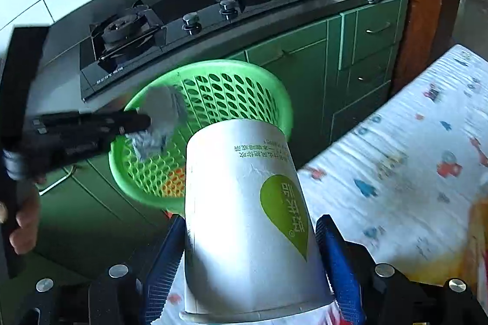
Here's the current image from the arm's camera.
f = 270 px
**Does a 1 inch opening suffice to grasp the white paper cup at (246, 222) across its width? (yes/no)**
no

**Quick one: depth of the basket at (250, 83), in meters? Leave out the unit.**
0.422

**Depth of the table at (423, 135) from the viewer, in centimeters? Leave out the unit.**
29.7

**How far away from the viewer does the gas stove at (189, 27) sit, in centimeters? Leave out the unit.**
59.6

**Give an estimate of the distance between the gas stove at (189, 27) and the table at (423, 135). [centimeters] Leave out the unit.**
55.9

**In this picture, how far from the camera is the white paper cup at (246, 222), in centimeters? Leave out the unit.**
9.3

